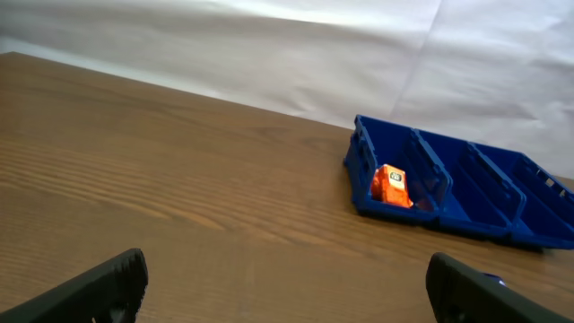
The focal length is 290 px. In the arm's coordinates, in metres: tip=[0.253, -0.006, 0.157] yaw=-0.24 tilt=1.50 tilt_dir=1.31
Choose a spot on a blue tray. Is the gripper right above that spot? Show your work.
Blue tray: at (485, 194)
Going straight down, the gripper lands: below the image
Gap right in the image ~ 0.307 m
Gap up in the image ~ 0.285 m
Image right, in the arm's axes = (cos(yaw), sin(yaw)) = (cos(-0.24), sin(-0.24)) = (0.971, -0.238)
Image up, in the arm's axes = (-sin(yaw), cos(yaw)) = (0.238, 0.971)
Move = gap right * image right + gap up * image up = 0.307 * (0.971, -0.238) + 0.285 * (0.238, 0.971) = (0.366, 0.204) m
New position = tip + move = (0.253, -0.006) + (0.366, 0.204) = (0.619, 0.198) m
Distance to move = sqrt(0.366**2 + 0.204**2) = 0.419 m
Lined up (within 0.02 m)? 0.419 >= 0.02, so no
